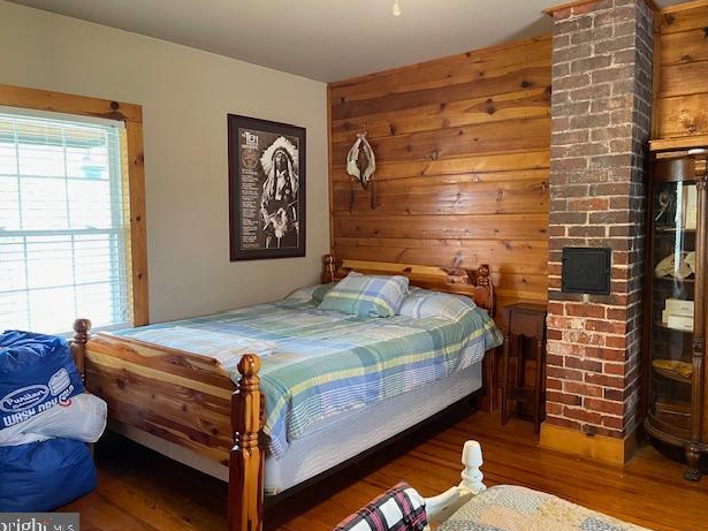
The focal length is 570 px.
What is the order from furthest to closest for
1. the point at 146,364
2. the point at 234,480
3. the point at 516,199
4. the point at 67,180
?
the point at 516,199 > the point at 67,180 > the point at 146,364 > the point at 234,480

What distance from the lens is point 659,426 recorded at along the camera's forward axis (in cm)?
307

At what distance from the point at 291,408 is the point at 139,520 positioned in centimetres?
91

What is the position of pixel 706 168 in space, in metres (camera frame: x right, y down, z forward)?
(1.71, -0.47, 2.76)

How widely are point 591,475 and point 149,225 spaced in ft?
9.66

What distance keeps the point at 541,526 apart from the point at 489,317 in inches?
103

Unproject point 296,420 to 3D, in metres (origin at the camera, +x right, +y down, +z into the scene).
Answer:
(-0.23, 0.63, 2.32)

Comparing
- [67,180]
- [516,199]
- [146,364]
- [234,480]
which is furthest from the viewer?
[516,199]

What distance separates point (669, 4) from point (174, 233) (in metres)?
3.21

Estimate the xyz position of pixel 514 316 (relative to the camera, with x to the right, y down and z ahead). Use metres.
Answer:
(1.01, 0.32, 3.58)

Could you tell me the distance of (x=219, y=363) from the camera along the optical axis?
92.6 inches

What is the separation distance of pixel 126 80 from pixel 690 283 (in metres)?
3.39

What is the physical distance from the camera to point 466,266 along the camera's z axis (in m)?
4.08

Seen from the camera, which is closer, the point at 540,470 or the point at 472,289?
the point at 540,470

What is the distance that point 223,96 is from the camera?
157 inches

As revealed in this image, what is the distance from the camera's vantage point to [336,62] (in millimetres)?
4167

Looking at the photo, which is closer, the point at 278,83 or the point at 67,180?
the point at 67,180

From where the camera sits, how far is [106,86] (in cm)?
336

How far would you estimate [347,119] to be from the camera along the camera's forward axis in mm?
4693

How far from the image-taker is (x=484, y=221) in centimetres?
397

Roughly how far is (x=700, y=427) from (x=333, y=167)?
3.20 m

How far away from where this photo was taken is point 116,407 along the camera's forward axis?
113 inches

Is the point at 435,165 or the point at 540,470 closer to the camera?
the point at 540,470
